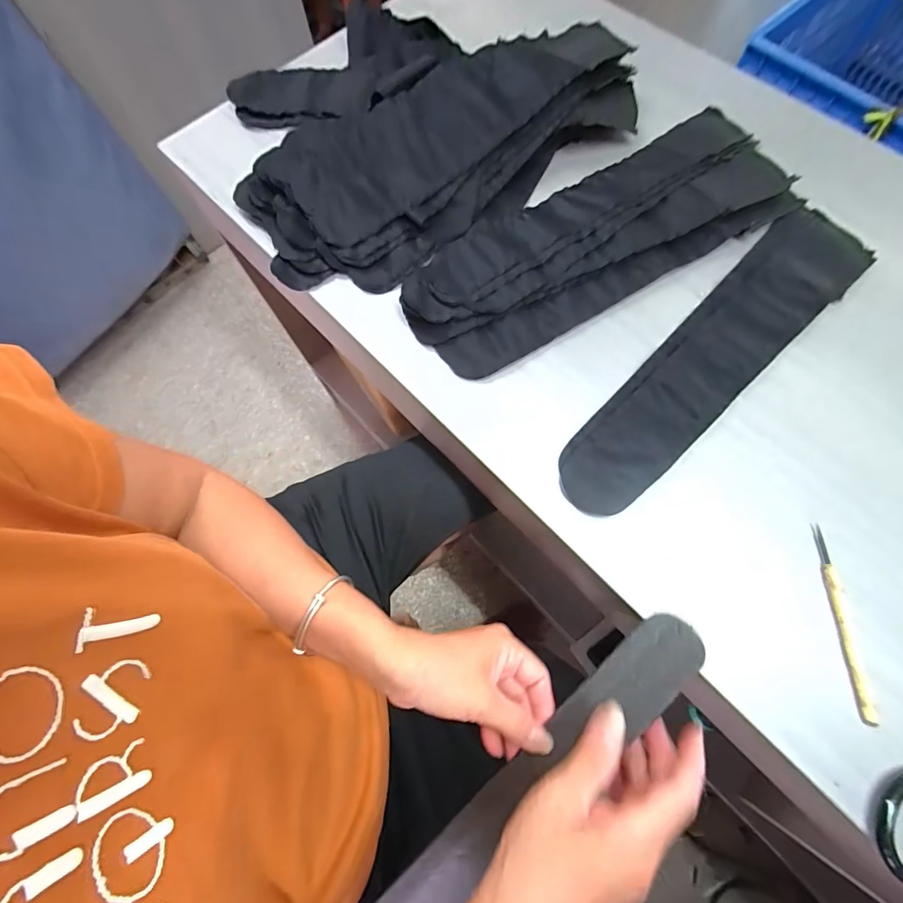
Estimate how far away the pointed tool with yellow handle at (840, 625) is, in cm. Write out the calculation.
Endpoints: (814, 525), (872, 728)
Actual size: about 16.8 cm
Apparent size = sqrt((872 - 814)^2 + (728 - 525)^2) = 211 px
Focal length: about 440 px
Depth = focal length * actual size / apparent size = 440 * 16.8 / 211 = 35.0 cm
